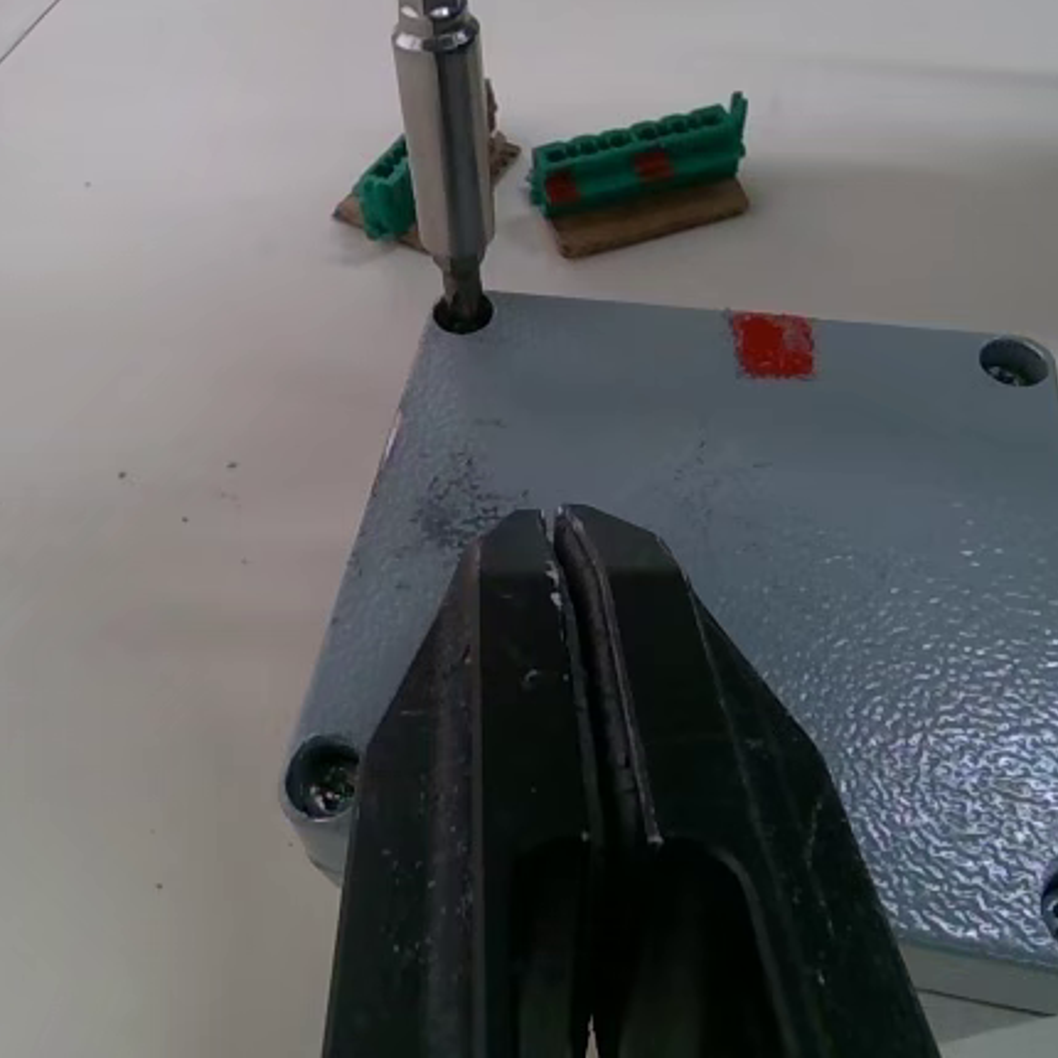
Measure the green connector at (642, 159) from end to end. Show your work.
Real size ≈ 4.7 cm
Edges: (532, 189), (741, 133)
Apparent size = √((741 - 532)² + (189 - 133)²) = 216 px
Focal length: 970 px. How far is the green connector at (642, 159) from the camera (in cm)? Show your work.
Distance from the camera = focal length × real size / apparent size = 970 × 4.7 / 216 = 21.1 cm
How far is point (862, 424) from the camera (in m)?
0.116
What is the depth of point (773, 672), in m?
0.092
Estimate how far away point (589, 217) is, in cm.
21.4
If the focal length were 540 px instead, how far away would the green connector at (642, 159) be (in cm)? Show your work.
Distance from the camera = focal length × real size / apparent size = 540 × 4.7 / 216 = 11.8 cm
